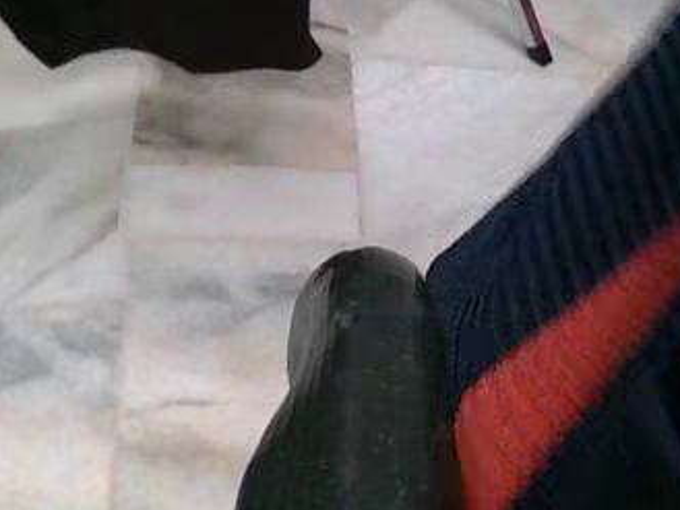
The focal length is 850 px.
- Depth reading at the surface at (255, 108)? Roughly is fine.
- 110 cm.
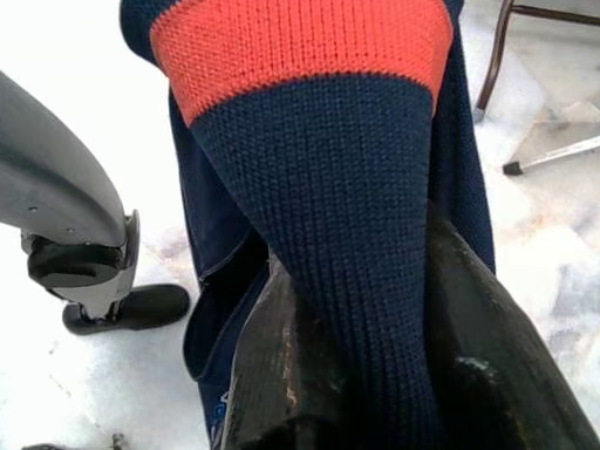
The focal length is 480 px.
- Depth reading at the surface at (565, 246)? Roughly is fine.
- 90 cm.
